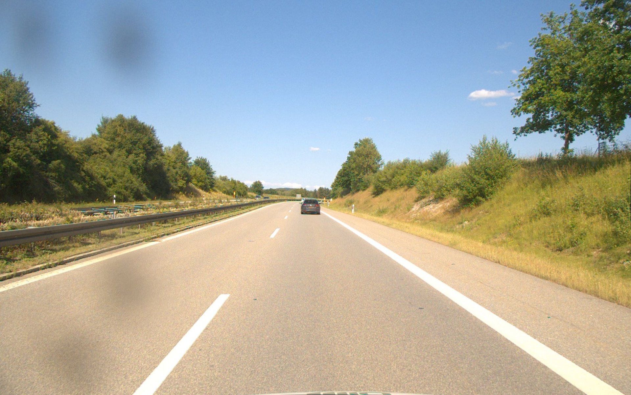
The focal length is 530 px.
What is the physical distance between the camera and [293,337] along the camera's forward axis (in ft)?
19.4

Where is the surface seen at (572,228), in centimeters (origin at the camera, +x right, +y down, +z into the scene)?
(885, 116, 1865)

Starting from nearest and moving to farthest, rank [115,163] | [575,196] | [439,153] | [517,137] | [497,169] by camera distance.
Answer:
1. [575,196]
2. [497,169]
3. [517,137]
4. [439,153]
5. [115,163]

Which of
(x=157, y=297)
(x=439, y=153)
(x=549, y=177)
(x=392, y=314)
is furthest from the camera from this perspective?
(x=439, y=153)

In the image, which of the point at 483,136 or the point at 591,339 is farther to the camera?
the point at 483,136

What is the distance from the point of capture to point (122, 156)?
7101 cm

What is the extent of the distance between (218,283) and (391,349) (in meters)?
4.75

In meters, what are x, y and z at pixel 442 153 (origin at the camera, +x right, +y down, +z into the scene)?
(14.47, -4.55, 63.01)

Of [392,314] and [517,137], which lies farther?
[517,137]

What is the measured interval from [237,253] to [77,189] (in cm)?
4239

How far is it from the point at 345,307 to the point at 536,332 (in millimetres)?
2557

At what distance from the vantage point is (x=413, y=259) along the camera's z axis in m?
13.5

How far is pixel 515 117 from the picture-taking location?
34049 millimetres

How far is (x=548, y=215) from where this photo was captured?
73.0 feet

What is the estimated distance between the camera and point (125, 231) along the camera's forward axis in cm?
1910

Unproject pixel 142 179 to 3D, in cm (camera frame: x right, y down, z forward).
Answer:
(-2507, -203, 7454)

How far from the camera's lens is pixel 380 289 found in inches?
350

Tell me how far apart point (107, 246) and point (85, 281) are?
5.62 meters

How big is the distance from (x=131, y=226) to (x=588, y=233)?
1606 centimetres

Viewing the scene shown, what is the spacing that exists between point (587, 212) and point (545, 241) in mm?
1912

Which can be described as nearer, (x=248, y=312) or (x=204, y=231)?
(x=248, y=312)

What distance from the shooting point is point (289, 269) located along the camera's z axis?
1155cm

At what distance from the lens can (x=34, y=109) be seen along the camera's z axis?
4571 cm
